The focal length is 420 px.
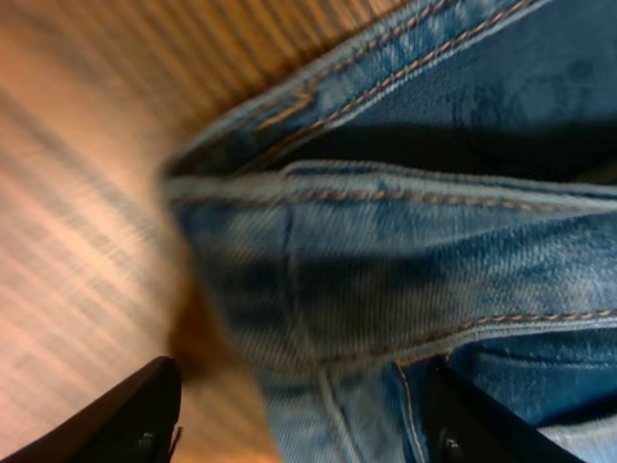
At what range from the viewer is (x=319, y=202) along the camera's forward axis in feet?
0.264

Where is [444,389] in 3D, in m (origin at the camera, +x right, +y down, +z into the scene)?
(0.027, 0.031, 0.083)

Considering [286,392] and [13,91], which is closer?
[13,91]

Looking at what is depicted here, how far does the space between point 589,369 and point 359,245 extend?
2.72 inches

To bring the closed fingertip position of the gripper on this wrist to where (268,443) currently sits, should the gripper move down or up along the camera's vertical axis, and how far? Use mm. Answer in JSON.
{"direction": "down", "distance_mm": 20}

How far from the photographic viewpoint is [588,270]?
0.091 m

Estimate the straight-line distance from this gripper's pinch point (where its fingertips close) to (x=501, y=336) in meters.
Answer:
0.048

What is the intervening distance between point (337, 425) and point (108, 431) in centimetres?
5.7

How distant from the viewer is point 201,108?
7.3 centimetres

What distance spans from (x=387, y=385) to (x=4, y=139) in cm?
9.3

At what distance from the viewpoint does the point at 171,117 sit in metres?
0.074

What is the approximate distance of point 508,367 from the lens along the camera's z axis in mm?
102

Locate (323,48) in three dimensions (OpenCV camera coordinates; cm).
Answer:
(0.2, -3.1, 7.1)

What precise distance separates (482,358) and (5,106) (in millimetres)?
111

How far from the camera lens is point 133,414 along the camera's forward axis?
0.070 m

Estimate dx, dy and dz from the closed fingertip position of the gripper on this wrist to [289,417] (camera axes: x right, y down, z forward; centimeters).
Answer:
(-0.3, 1.2, 0.7)

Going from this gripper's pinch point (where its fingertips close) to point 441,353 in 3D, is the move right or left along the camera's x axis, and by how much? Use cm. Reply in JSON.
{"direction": "right", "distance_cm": 3.2}

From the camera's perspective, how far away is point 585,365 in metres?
0.102

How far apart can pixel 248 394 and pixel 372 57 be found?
0.079 metres

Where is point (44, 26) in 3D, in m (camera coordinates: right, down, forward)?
(-0.043, -0.033, 0.067)

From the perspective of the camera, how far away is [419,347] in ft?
0.312

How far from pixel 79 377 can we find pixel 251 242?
53 mm

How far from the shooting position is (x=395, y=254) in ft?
0.286

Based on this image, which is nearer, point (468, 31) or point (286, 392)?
point (468, 31)
